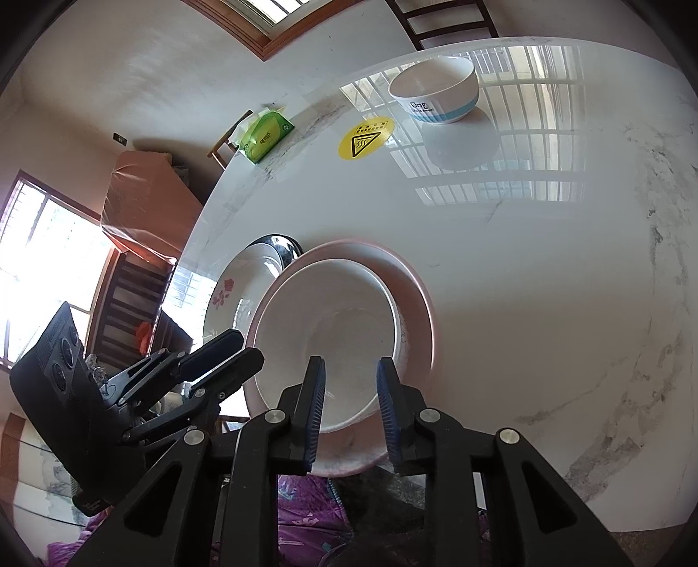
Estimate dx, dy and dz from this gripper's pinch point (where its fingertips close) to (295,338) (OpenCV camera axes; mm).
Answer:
(-41, -4, 70)

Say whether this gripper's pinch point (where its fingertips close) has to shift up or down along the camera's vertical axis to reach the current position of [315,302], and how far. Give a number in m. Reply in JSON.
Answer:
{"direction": "up", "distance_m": 0.032}

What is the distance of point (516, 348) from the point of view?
162mm

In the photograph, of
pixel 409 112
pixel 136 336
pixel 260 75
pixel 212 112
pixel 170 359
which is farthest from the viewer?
pixel 136 336

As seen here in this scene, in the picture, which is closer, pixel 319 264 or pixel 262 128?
pixel 319 264

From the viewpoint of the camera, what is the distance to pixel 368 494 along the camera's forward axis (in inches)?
14.27

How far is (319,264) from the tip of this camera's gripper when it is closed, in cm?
7.7

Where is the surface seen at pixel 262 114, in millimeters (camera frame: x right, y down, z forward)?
(-205, -434, 509)

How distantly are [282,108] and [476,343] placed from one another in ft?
2.77

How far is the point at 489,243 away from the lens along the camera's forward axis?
0.20 m

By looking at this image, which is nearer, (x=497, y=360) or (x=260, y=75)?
(x=497, y=360)

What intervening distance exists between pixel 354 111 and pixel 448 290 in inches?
15.45

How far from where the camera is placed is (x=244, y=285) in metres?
0.35

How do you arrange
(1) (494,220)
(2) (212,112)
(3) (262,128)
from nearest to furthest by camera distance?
(1) (494,220)
(3) (262,128)
(2) (212,112)

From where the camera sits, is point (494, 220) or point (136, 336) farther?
point (136, 336)

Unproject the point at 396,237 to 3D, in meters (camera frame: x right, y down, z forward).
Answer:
(0.047, -0.058, 0.258)

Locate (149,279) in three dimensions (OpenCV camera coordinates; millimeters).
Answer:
(-2140, -178, 2319)

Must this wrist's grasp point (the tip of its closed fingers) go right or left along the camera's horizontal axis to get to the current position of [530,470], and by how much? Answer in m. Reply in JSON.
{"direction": "right", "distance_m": 0.051}

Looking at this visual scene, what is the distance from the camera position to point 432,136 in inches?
10.89

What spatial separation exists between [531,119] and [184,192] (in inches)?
98.38

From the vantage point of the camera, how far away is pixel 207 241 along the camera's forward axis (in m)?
0.58

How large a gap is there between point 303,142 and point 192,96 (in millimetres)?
1515

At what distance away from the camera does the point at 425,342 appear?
133 millimetres

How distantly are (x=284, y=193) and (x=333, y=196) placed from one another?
13.0cm

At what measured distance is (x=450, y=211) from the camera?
23.0 cm

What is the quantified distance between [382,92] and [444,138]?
0.751 feet

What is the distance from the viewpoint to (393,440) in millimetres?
78
